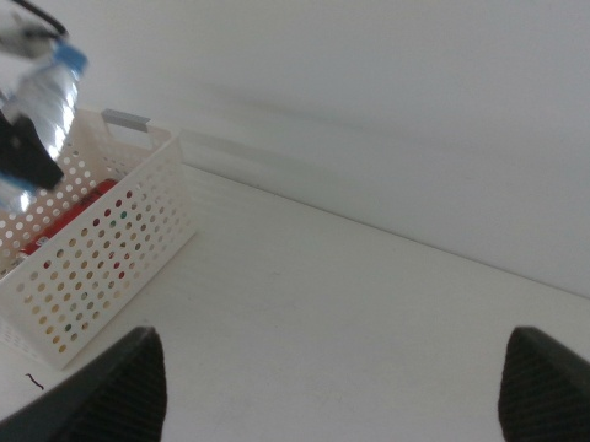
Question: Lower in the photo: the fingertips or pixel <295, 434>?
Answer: pixel <295, 434>

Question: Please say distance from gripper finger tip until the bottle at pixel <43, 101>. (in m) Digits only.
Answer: 0.444

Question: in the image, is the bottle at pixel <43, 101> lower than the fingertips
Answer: no

